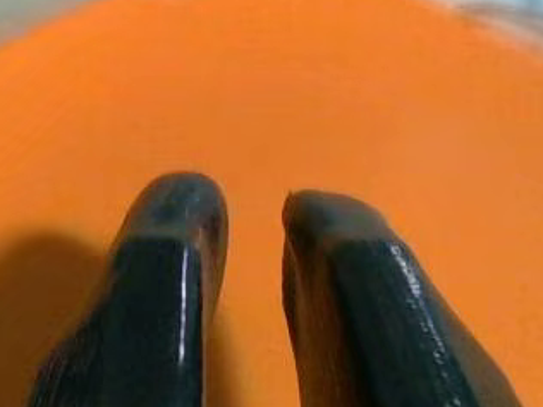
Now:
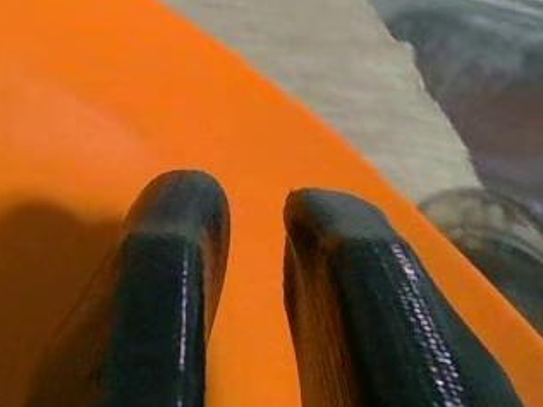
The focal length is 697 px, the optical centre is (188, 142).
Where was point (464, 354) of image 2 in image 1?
on the gripper
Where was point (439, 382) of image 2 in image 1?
on the gripper
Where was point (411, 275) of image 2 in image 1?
on the gripper
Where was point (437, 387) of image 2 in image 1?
on the gripper
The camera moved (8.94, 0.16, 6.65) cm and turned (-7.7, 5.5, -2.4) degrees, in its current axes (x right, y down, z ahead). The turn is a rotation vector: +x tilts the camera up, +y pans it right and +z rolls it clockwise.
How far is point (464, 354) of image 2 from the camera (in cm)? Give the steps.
In image 1: it moves with the camera, so can't triangulate
Estimated depth ≈ 6.4 cm
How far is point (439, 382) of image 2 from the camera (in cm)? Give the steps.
In image 1: it moves with the camera, so can't triangulate
Estimated depth ≈ 6.0 cm
